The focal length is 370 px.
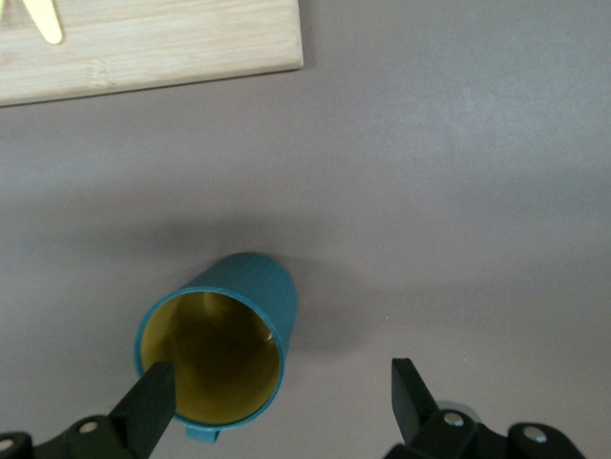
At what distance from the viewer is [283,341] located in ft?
0.620

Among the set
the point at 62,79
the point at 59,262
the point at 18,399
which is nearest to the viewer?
the point at 62,79

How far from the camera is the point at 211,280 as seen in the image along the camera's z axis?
201mm

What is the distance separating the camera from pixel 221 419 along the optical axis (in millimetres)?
198

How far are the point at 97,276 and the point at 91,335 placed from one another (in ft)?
0.165

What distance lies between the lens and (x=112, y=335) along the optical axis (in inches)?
11.71

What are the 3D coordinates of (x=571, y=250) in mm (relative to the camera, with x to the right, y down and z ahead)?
(188, 14, 261)

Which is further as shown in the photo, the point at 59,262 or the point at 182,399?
the point at 59,262

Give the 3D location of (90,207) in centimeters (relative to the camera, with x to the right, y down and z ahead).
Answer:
(-16.8, -1.9, 28.3)

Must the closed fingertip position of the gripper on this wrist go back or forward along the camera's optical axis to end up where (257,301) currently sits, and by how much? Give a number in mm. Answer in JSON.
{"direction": "forward", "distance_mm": 23}

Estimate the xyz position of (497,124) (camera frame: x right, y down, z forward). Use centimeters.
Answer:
(13.1, -7.3, 25.3)

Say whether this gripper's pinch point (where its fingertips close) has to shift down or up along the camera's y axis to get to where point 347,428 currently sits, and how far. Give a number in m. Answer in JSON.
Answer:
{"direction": "down", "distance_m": 0.098}

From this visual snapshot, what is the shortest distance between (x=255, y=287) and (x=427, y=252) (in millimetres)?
134

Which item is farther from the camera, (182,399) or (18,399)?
(18,399)

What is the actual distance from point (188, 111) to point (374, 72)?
13.5 cm

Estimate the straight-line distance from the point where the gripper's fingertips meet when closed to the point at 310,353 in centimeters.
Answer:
12.9

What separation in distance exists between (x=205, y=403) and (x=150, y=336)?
0.164ft

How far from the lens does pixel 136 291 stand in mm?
290

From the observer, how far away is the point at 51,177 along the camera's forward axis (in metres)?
0.282

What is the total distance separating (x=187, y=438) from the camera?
0.306 m

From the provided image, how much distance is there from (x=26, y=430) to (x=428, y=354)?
13.64 inches

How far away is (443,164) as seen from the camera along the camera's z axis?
25.9cm

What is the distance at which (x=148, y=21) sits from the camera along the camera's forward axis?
243 mm

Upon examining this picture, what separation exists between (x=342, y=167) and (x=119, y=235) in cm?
17.8

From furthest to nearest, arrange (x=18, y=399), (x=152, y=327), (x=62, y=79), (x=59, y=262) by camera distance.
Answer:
(x=18, y=399) > (x=59, y=262) > (x=62, y=79) > (x=152, y=327)

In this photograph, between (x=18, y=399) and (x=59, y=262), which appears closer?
(x=59, y=262)

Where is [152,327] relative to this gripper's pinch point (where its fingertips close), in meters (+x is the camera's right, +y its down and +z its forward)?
(-0.074, -0.007, 0.036)
